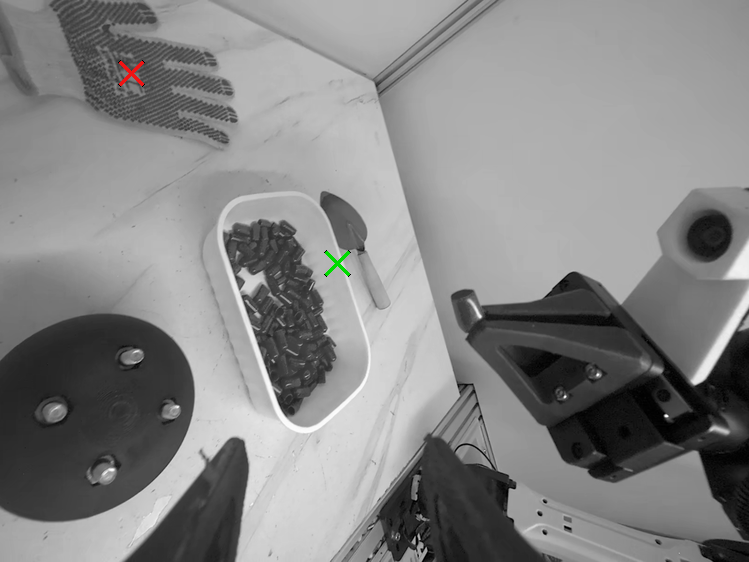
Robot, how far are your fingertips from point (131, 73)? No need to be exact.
41 centimetres
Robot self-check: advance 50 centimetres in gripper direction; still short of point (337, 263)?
no
